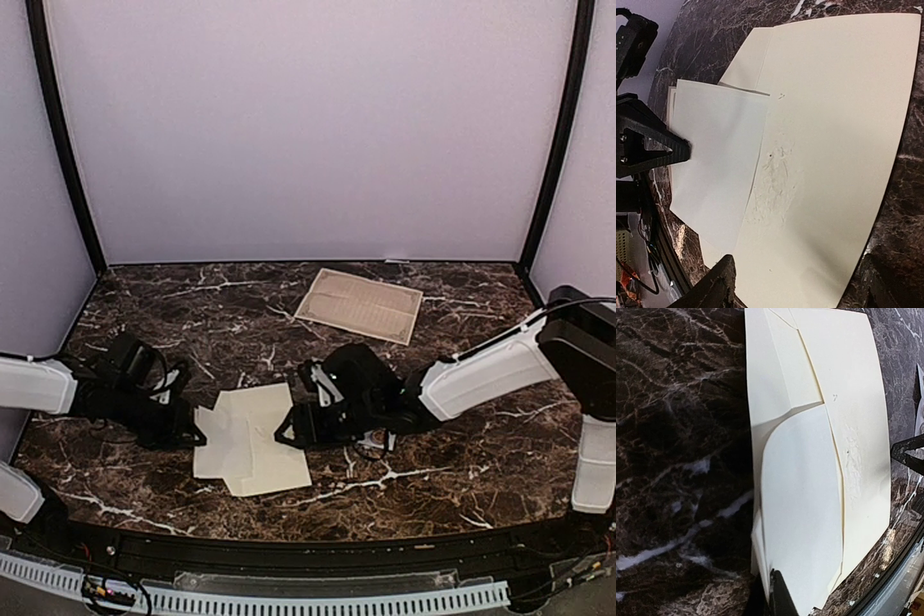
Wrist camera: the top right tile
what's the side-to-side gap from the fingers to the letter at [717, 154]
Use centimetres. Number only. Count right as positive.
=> -6.6
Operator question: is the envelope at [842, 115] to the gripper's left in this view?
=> no
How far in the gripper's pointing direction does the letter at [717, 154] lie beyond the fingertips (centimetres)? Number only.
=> 9.1
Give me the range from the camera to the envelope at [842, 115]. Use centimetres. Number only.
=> 11.0
